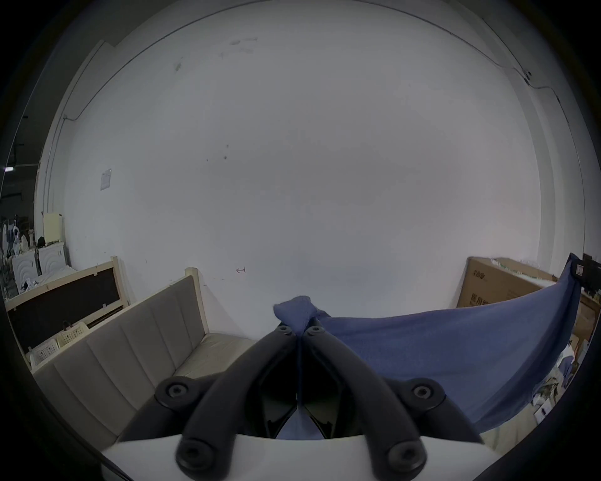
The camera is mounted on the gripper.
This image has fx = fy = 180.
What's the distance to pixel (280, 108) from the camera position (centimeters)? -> 68.5 cm from the camera.
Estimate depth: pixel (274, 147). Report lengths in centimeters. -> 71.9 cm or so.
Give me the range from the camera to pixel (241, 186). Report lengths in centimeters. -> It's about 75.7 cm away.
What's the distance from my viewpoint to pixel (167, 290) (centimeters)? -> Roughly 61.8 cm from the viewpoint.
